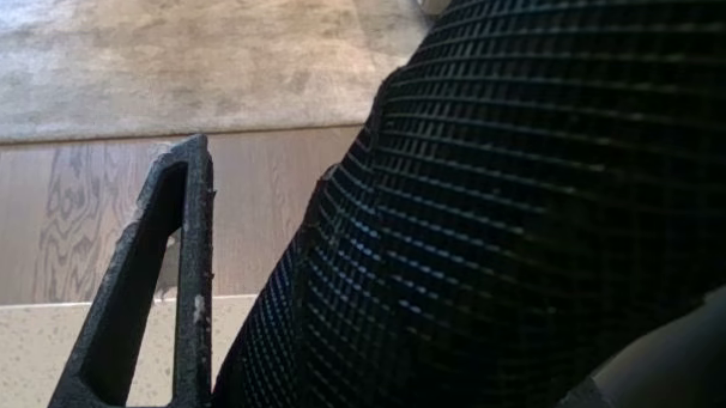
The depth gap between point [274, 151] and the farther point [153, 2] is 1.3 ft.
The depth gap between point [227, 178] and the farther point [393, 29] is 1.6 ft.
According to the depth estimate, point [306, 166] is 6.0 ft from the camera.
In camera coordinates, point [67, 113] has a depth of 6.2 ft.
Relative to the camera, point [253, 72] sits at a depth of 6.8 ft.
